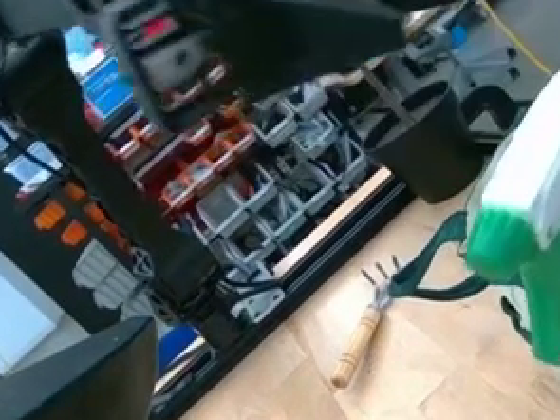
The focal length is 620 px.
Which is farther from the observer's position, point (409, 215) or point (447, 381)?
point (409, 215)

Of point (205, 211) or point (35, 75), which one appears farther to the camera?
point (205, 211)

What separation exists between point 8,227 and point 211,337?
11.136 ft

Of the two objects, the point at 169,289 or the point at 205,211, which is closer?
the point at 169,289

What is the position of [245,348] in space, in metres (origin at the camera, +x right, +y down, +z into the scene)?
(-0.040, 0.167, 0.738)

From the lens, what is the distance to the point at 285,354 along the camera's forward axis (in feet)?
2.190

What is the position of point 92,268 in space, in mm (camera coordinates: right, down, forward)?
(-835, 266, 2791)

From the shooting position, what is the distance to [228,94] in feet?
0.899

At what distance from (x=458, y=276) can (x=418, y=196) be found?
21.4cm

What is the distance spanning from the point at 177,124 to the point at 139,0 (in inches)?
2.00

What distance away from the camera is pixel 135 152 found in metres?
2.338

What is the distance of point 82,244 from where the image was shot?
278.2 cm

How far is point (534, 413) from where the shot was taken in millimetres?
358

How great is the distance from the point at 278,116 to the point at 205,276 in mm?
1740

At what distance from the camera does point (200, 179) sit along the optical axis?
7.788 feet

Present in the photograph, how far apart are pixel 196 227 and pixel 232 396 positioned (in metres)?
1.746

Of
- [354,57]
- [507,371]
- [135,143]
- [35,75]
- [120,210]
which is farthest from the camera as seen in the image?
[135,143]

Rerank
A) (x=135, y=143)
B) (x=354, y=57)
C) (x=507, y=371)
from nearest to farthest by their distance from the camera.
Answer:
(x=354, y=57)
(x=507, y=371)
(x=135, y=143)

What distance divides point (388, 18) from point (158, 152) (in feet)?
7.234

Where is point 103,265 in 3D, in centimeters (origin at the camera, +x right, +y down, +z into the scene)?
(-78.6, 25.0, 279.7)

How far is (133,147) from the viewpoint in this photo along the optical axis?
232.9 cm

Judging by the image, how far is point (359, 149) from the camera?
2.466m

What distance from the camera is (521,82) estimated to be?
3376 millimetres
